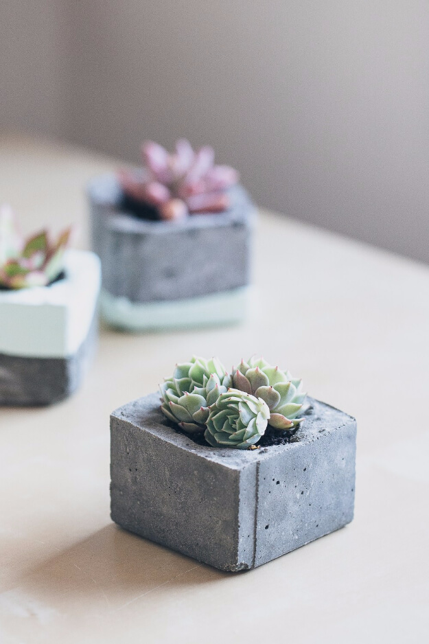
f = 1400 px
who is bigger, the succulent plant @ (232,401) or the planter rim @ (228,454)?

the planter rim

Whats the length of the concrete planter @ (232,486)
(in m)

about 0.093 m

